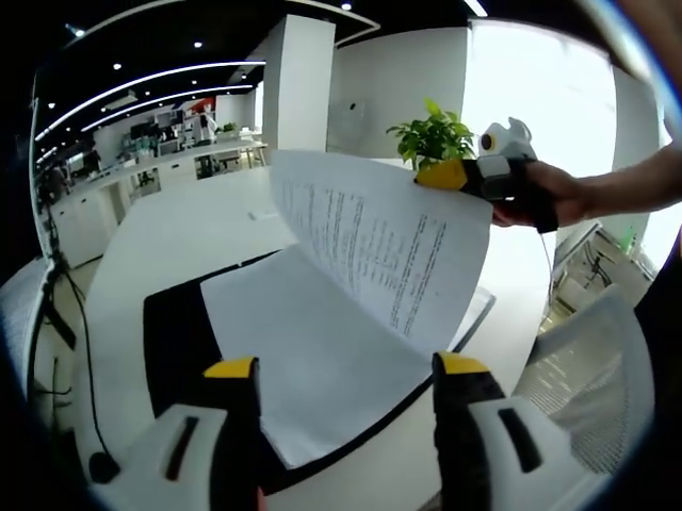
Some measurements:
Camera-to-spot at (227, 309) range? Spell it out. Twenty-six centimetres
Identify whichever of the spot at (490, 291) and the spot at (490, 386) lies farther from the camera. The spot at (490, 291)
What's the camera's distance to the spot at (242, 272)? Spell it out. Thirty-three centimetres
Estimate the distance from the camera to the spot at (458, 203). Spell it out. Eighteen centimetres
